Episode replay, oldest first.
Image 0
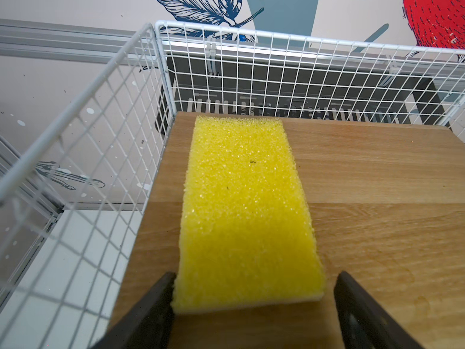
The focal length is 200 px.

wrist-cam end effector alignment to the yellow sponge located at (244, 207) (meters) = left by 0.00, then up by 0.02
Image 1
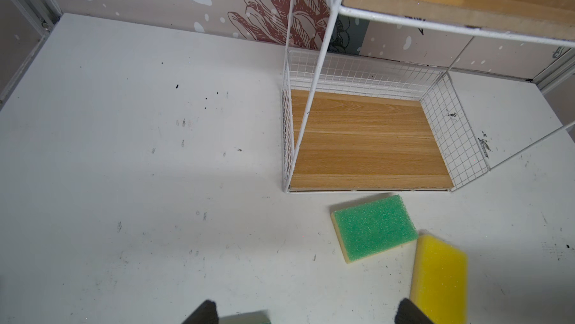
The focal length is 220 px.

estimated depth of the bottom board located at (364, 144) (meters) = 0.38
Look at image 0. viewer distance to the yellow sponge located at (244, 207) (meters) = 0.11
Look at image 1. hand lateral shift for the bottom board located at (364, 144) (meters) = right by 0.11
